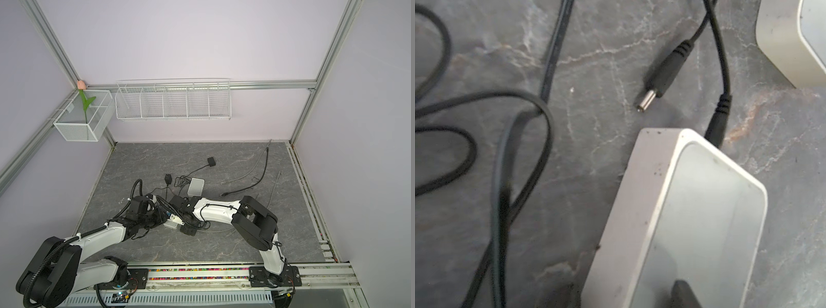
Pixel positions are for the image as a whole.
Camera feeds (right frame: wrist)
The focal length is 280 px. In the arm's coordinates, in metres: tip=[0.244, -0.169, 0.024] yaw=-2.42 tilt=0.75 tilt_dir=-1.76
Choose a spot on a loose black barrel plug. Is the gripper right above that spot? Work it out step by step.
Loose black barrel plug: at (663, 73)
Going straight down, the gripper lands at: (616, 303)
Gap right in the image ~ 0.026 m
Gap up in the image ~ 0.075 m
Image right, in the arm's axes = (cos(yaw), sin(yaw)) = (cos(-2.42), sin(-2.42)) = (-0.751, -0.661)
Image up, in the arm's axes = (-sin(yaw), cos(yaw)) = (0.661, -0.751)
Move = gap right * image right + gap up * image up = 0.026 * (-0.751, -0.661) + 0.075 * (0.661, -0.751) = (0.030, -0.074) m
Target = tip + move = (0.244, -0.169) + (0.030, -0.074) = (0.274, -0.243) m
Distance to move = sqrt(0.030**2 + (-0.074)**2) = 0.080 m
Lined up (within 0.02 m)? 0.080 >= 0.02, so no
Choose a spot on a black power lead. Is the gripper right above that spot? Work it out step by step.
Black power lead: at (718, 120)
Going straight down, the gripper lands at: (616, 303)
Gap right in the image ~ 0.056 m
Gap up in the image ~ 0.057 m
Image right, in the arm's axes = (cos(yaw), sin(yaw)) = (cos(-2.42), sin(-2.42)) = (-0.751, -0.661)
Image up, in the arm's axes = (-sin(yaw), cos(yaw)) = (0.661, -0.751)
Move = gap right * image right + gap up * image up = 0.056 * (-0.751, -0.661) + 0.057 * (0.661, -0.751) = (-0.004, -0.080) m
Target = tip + move = (0.244, -0.169) + (-0.004, -0.080) = (0.240, -0.249) m
Distance to move = sqrt((-0.004)**2 + (-0.080)**2) = 0.080 m
Lined up (within 0.02 m)? 0.080 >= 0.02, so no
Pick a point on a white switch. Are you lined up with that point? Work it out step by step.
White switch: at (681, 206)
Going straight down, the gripper lands at: (616, 303)
Gap right in the image ~ 0.020 m
Gap up in the image ~ 0.029 m
Image right, in the arm's axes = (cos(yaw), sin(yaw)) = (cos(-2.42), sin(-2.42)) = (-0.751, -0.661)
Image up, in the arm's axes = (-sin(yaw), cos(yaw)) = (0.661, -0.751)
Move = gap right * image right + gap up * image up = 0.020 * (-0.751, -0.661) + 0.029 * (0.661, -0.751) = (0.004, -0.035) m
Target = tip + move = (0.244, -0.169) + (0.004, -0.035) = (0.248, -0.204) m
Distance to move = sqrt(0.004**2 + (-0.035)**2) = 0.035 m
Lined up (within 0.02 m)? 0.035 >= 0.02, so no
